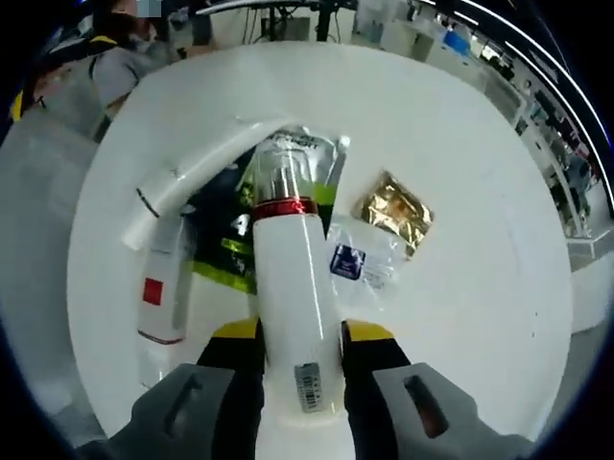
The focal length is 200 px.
I want to know how far the surface at (469, 173) is from the camera. In metres, please.
Answer: 0.201
What's the camera's distance to the surface at (315, 286) in metres?
Answer: 0.095
Which is the far one, the surface at (259, 106) or the surface at (355, 289)?
Answer: surface at (259, 106)
What depth would a depth sensor at the camera report for the surface at (442, 326) in metres?
Answer: 0.129
Please tell me the depth of the surface at (163, 262) as seen from the camera. In metres, please.
Answer: 0.103
Measure how far the surface at (355, 289) and the surface at (315, 286) are from each other. In metres, please.
Answer: 0.054
Estimate the distance between the camera and the surface at (420, 242). In metres, please.
Answer: 0.155
